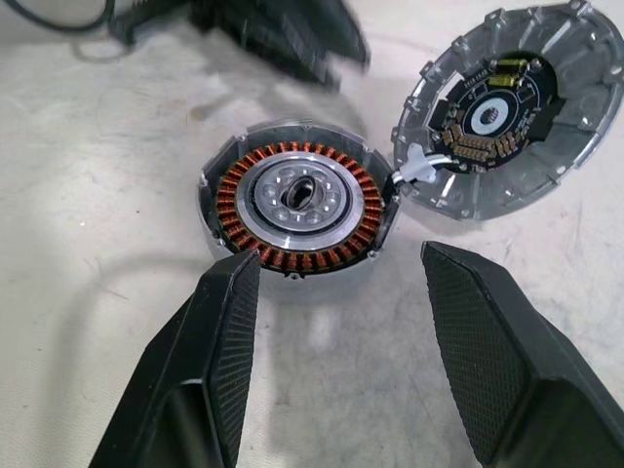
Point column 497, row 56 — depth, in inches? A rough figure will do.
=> 6 inches.
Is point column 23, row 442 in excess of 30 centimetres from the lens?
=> No.
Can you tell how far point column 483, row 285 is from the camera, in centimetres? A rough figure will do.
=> 7 centimetres.
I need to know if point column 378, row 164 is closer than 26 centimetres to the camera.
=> Yes.
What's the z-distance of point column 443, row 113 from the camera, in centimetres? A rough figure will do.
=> 18 centimetres.
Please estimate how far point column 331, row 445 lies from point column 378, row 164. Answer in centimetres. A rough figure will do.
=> 13 centimetres.
